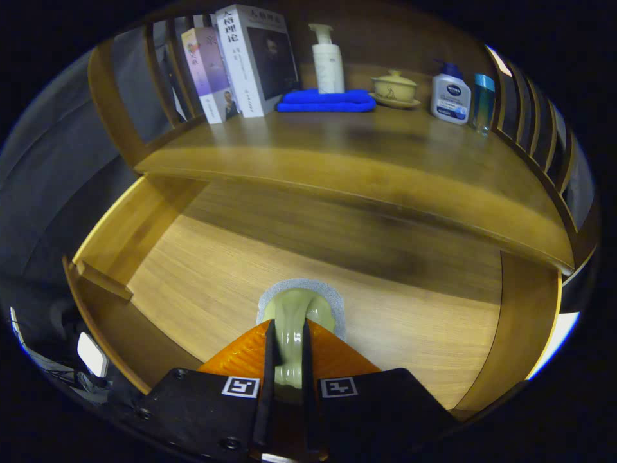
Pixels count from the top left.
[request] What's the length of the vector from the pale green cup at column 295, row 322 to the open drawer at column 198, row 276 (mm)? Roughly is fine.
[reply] 158
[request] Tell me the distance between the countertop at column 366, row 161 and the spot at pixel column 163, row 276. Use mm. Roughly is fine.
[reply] 281
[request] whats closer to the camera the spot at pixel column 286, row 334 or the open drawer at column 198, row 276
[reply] spot at pixel column 286, row 334
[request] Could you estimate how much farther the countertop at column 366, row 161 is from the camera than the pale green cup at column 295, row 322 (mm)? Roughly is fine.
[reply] 24
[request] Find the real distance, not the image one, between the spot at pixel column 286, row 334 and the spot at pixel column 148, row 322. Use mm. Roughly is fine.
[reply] 200
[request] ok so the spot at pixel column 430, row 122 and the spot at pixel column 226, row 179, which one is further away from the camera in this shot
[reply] spot at pixel column 430, row 122
